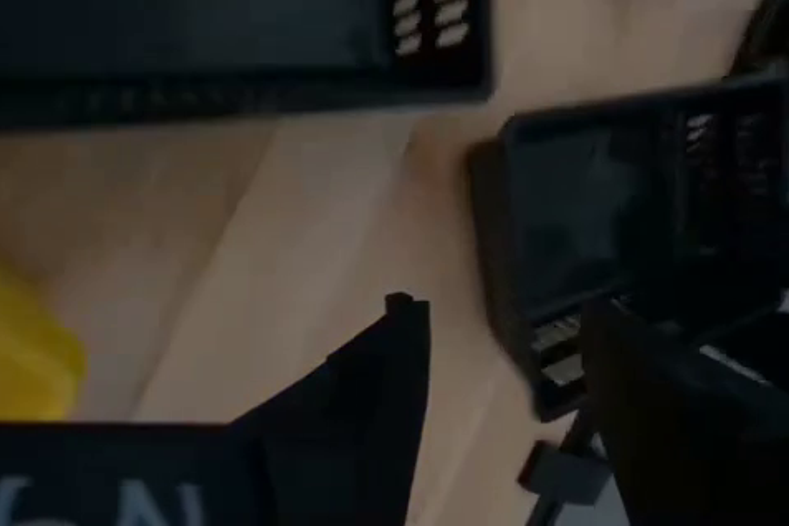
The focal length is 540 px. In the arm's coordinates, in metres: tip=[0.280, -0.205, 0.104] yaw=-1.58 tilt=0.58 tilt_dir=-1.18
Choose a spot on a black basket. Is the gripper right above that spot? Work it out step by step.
Black basket: at (338, 23)
Going straight down, the gripper lands at: (335, 248)
Gap right in the image ≈ 0.000 m
Gap up in the image ≈ 0.082 m
Image right, in the arm's axes = (cos(yaw), sin(yaw)) = (cos(-1.58), sin(-1.58)) = (-0.009, -1.000)
Image up, in the arm's axes = (-sin(yaw), cos(yaw)) = (1.000, -0.009)
Move = gap right × image right + gap up × image up = 0.000 × (-0.009, -1.000) + 0.082 × (1.000, -0.009) = (0.082, -0.001) m
New position = tip + move = (0.280, -0.205) + (0.082, -0.001) = (0.362, -0.206) m
Distance to move = √(0.082² + (-0.001)²) = 0.082 m
Lined up (within 0.02 m)? 0.082 ≥ 0.02, so no
